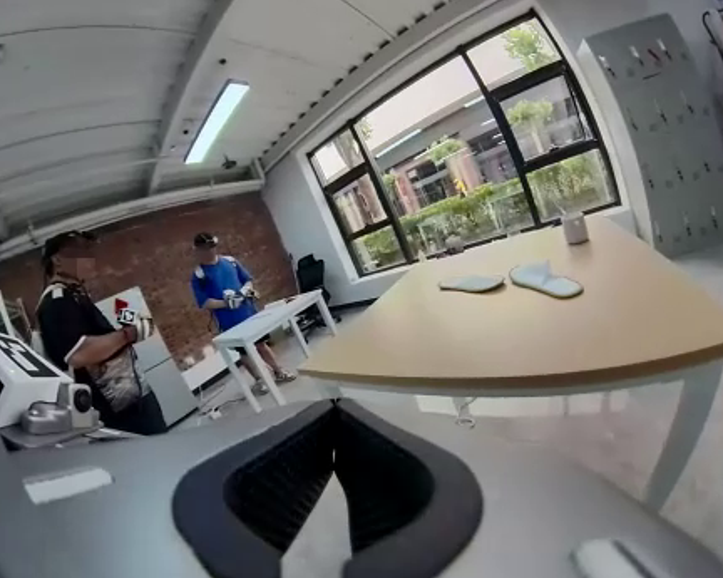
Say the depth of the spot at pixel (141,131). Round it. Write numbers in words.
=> one hundred fifty-seven centimetres
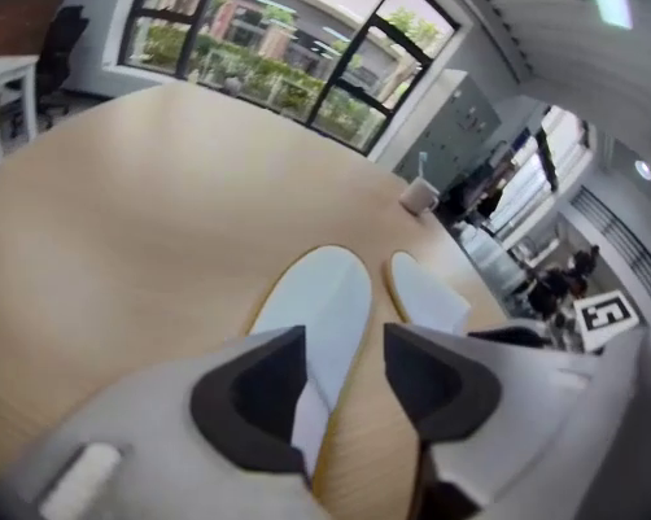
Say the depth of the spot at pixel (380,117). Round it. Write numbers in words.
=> one hundred ninety-nine centimetres
